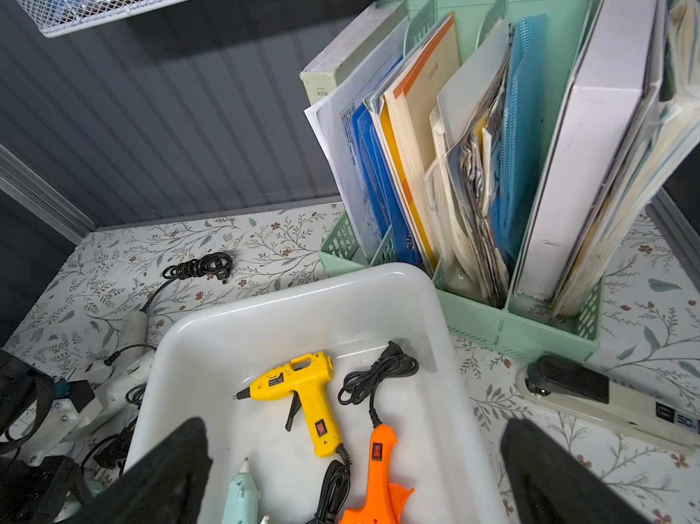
- If the gripper's fingertips can travel only 50 centimetres, is the storage box located at x=342, y=316 within reach?
= Yes.
- Work out the camera-relative left/right, up/down and forward/back move that takes the yellow glue gun located at x=302, y=377 to the spot where the storage box located at x=342, y=316 is. Answer in cm. Count right and up and forward as positive.
= [5.1, 7.5, -1.5]
